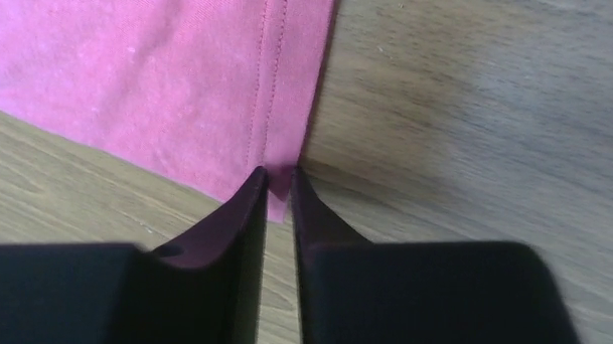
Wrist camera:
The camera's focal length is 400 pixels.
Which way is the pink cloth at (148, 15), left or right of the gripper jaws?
Left
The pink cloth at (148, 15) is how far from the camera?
5 in
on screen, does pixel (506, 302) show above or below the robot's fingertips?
Below
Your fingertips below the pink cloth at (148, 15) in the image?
Yes
